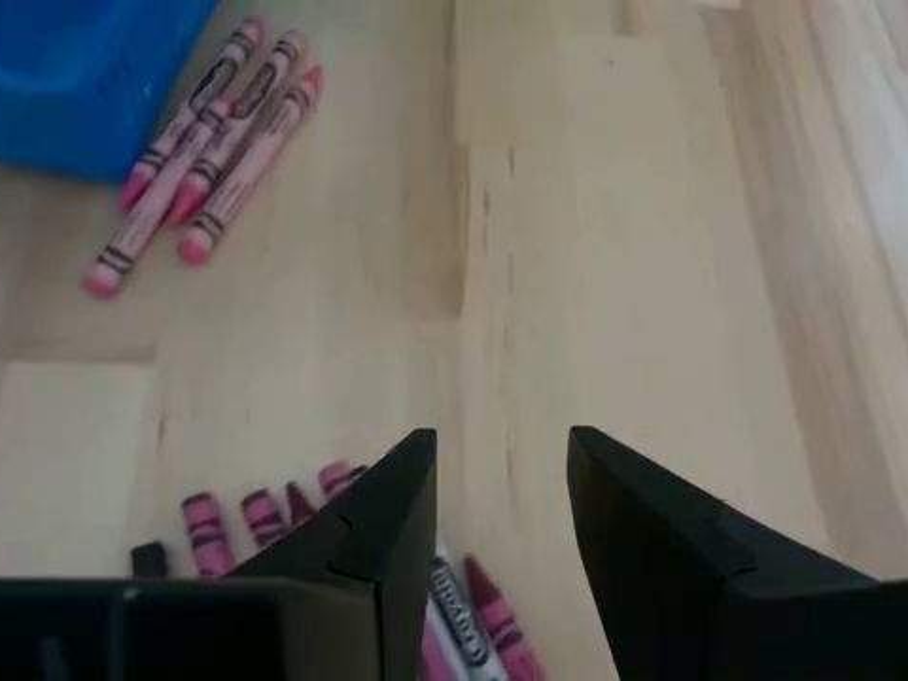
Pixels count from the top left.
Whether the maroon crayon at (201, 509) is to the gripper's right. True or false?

False

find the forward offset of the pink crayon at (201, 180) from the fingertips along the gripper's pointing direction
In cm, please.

11cm

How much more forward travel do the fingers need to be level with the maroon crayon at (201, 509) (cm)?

4cm

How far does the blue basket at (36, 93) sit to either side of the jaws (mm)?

Left by 114mm

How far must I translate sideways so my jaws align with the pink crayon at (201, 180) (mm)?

Left by 93mm

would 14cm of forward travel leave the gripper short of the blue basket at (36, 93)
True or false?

False

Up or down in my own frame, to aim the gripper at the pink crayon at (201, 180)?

Up

